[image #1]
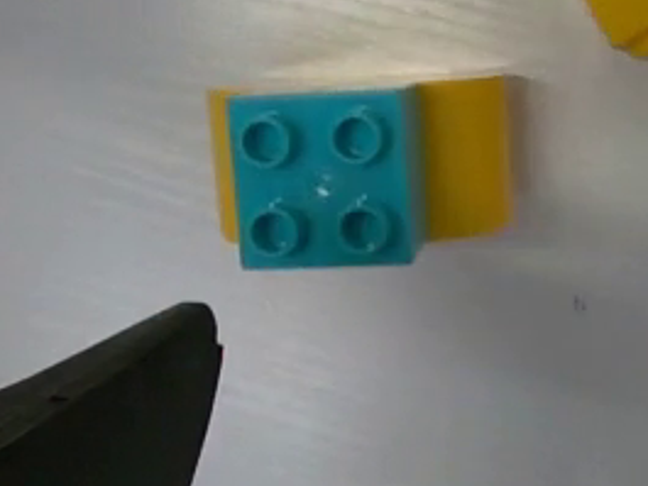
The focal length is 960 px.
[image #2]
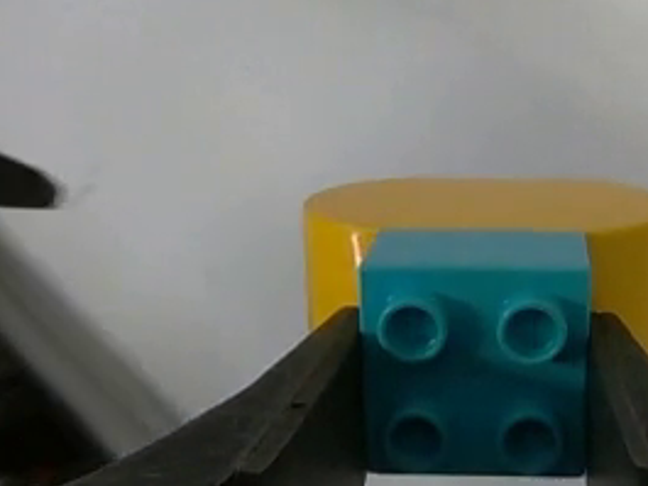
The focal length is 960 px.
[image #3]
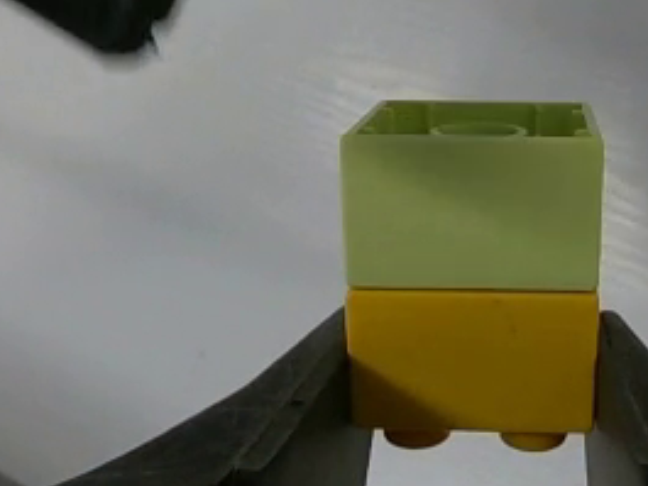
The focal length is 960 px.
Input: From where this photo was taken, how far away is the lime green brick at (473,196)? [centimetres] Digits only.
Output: 11.4
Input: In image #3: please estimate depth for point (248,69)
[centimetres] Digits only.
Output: 40.5
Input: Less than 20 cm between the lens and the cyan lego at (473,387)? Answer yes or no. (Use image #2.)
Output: Yes.
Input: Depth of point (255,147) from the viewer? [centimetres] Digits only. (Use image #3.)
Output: 40.0
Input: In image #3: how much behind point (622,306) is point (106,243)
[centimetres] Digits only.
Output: 11.5
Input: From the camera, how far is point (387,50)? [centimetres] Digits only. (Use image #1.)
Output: 21.9
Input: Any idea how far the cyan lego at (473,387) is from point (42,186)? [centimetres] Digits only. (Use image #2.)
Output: 14.9
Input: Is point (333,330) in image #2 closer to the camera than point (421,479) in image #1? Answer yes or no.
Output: Yes.
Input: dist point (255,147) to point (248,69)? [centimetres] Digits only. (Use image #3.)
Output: 3.3
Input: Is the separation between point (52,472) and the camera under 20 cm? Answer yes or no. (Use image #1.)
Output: Yes.
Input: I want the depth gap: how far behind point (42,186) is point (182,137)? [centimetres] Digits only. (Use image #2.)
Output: 26.8
